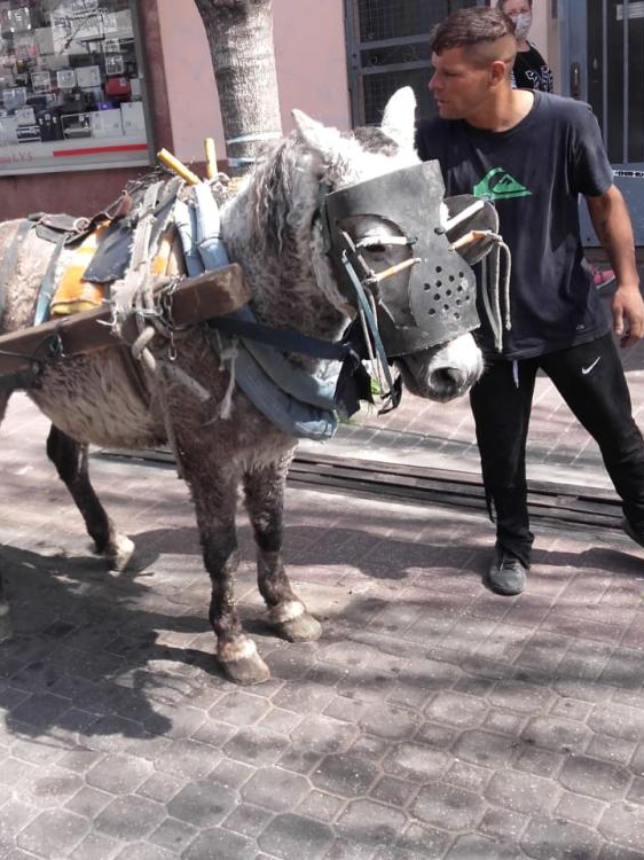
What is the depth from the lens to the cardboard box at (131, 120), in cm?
1078.1
